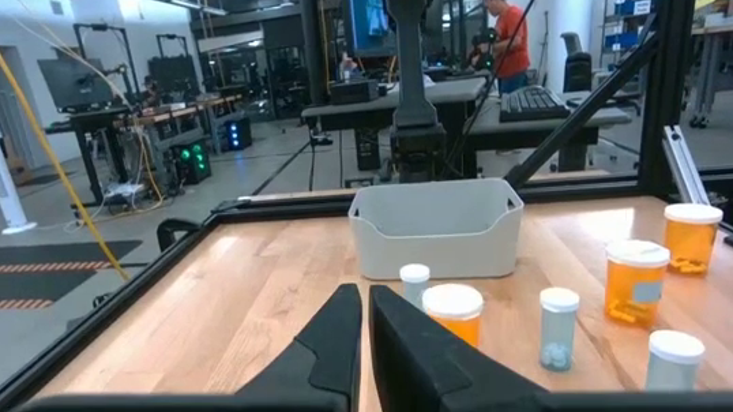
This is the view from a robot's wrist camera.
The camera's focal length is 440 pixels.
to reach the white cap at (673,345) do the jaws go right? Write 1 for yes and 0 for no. 1
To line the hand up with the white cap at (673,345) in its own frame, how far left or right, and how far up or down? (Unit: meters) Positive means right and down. (0.200, 0.101)
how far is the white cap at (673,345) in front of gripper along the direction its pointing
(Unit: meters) 0.128
